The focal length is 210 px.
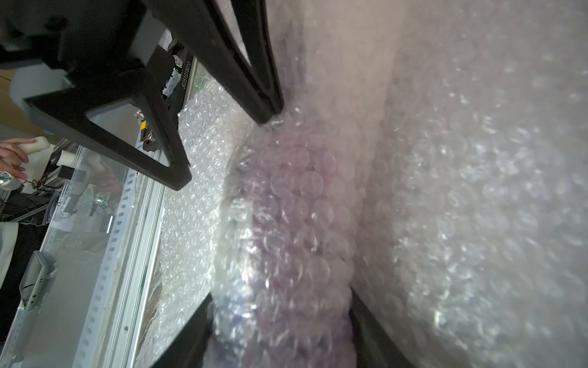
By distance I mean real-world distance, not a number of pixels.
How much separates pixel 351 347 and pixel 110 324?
11.46 inches

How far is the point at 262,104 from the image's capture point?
0.087 m

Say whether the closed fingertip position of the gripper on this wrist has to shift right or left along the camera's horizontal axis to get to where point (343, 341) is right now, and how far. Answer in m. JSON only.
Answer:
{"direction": "right", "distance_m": 0.018}

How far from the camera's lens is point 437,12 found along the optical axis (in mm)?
101

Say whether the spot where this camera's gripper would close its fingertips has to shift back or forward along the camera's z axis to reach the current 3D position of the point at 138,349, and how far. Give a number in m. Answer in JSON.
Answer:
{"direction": "forward", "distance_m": 0.093}

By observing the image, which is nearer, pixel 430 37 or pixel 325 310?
pixel 325 310

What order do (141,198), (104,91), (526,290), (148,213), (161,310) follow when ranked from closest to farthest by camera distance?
(526,290), (104,91), (161,310), (148,213), (141,198)

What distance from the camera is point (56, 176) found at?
0.547 m

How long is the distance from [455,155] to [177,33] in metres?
0.107

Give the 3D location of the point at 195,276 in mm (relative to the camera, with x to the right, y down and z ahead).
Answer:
(-65, 66, 155)

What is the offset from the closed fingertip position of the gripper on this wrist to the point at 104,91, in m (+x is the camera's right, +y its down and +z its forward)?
(-0.086, -0.091, 0.003)

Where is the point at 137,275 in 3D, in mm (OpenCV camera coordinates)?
(-161, 97, 227)

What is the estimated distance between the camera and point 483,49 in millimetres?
86

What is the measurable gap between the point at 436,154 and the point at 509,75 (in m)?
0.037

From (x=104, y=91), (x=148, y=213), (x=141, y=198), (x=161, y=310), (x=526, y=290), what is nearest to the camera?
(x=526, y=290)

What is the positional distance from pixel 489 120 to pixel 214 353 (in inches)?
4.82

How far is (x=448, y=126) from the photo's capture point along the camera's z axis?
8.5 centimetres

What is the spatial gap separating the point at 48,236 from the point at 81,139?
27.21 inches

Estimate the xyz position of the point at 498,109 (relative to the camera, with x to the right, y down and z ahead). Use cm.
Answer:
(8.2, -2.5, 7.8)

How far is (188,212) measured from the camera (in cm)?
19.0

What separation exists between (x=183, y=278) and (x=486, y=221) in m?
0.188

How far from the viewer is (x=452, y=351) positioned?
72 mm

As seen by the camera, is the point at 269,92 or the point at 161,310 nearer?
the point at 269,92

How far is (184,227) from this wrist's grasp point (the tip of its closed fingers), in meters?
0.129

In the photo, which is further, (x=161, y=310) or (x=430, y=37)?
(x=161, y=310)

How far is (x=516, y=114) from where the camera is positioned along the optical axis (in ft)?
0.244

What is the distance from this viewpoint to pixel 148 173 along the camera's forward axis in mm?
106
